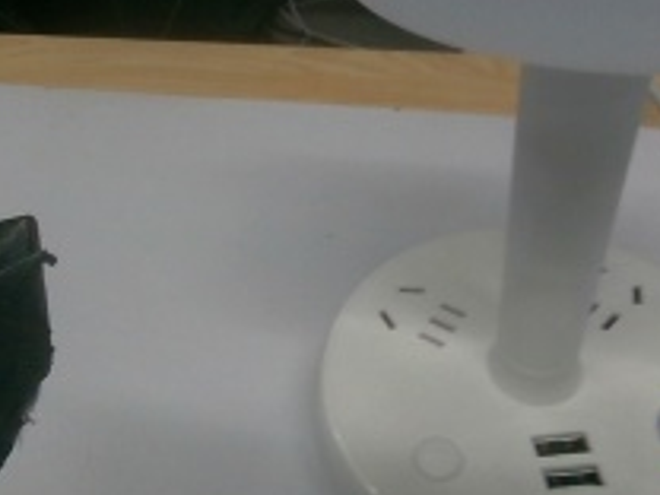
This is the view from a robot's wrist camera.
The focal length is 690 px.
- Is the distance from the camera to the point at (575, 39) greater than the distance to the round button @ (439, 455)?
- no
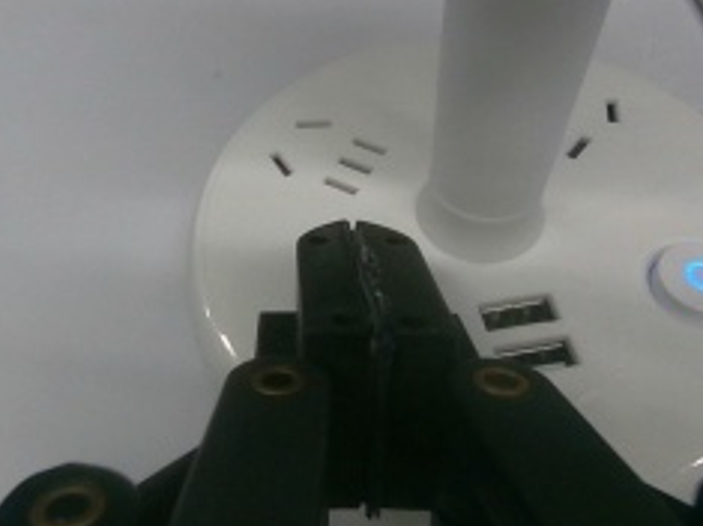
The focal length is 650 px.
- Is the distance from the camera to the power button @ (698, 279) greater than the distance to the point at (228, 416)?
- yes
